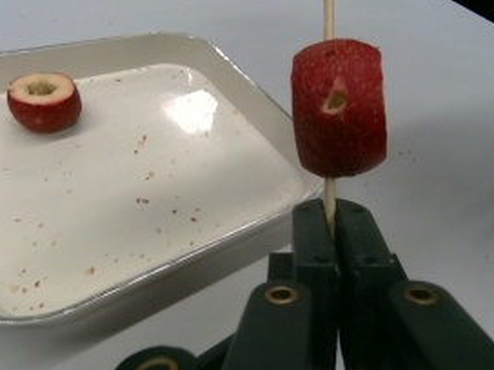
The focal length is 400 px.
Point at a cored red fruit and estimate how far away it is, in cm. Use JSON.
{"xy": [338, 106], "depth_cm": 8.0}
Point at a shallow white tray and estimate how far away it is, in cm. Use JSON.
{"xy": [66, 214], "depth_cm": 15.8}
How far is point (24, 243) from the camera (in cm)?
14.6
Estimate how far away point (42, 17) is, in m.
0.255
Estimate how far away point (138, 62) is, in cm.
23.2
